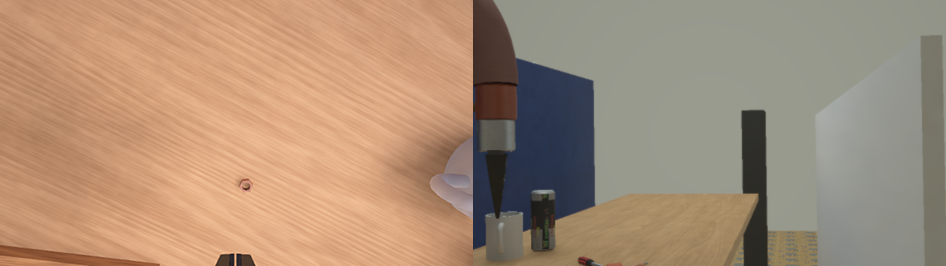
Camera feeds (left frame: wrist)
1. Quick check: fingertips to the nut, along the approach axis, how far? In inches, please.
4.3 in
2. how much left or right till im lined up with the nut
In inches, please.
right 0.3 in
